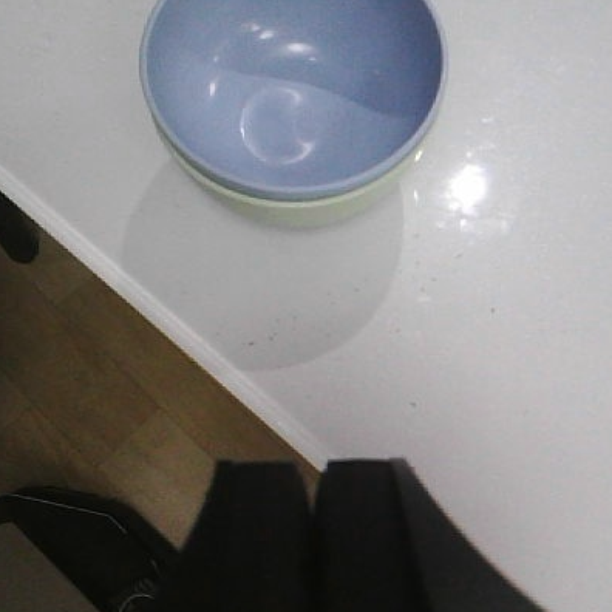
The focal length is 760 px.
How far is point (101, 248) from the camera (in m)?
0.382
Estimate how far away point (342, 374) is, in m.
0.352
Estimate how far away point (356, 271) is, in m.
0.373
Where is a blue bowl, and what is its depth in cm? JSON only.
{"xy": [294, 71], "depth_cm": 39.5}
